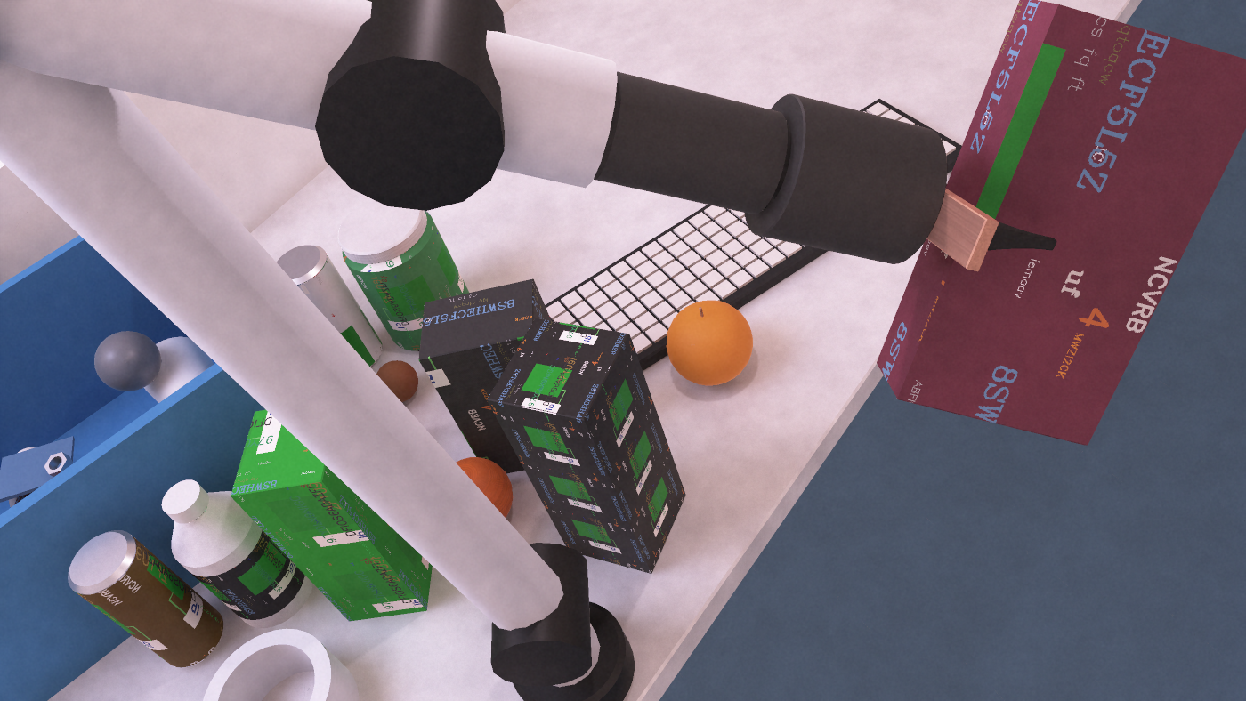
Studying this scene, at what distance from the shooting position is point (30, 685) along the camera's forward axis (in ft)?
2.71

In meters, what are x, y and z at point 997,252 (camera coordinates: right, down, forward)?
(0.159, -0.042, 0.437)

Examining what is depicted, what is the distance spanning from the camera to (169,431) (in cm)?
79.8

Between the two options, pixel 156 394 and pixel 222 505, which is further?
pixel 156 394

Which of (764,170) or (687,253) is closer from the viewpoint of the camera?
(764,170)

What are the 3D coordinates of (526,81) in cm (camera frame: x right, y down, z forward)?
(-3.5, -9.7, 36.8)

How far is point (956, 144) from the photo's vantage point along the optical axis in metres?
1.00

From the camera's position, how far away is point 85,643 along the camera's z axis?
2.763 ft

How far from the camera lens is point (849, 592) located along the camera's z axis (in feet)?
4.60

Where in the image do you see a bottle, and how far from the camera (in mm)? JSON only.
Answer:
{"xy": [233, 556], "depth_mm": 772}

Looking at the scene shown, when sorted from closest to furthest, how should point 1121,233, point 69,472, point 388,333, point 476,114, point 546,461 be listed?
point 476,114 < point 1121,233 < point 546,461 < point 69,472 < point 388,333

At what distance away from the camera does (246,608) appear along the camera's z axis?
815mm

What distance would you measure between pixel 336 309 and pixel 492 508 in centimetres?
42.3

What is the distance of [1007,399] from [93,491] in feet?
2.18

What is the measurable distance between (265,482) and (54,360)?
0.46m

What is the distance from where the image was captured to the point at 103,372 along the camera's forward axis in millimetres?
940

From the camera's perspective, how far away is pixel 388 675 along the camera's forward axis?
0.79m

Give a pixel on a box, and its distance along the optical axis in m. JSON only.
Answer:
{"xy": [327, 527], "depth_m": 0.721}

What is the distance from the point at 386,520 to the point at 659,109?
286mm
